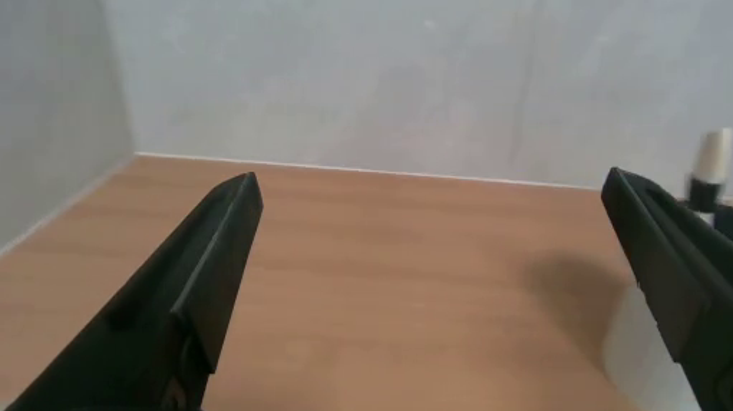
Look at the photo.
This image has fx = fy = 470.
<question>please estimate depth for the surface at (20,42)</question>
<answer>About 69 centimetres</answer>
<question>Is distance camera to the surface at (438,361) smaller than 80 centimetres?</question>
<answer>Yes</answer>
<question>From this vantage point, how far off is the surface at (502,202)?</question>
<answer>About 85 centimetres</answer>
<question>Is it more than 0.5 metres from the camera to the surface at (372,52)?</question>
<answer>Yes</answer>
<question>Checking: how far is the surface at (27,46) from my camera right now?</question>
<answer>About 70 centimetres</answer>
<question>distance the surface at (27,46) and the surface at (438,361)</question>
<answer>About 73 centimetres</answer>
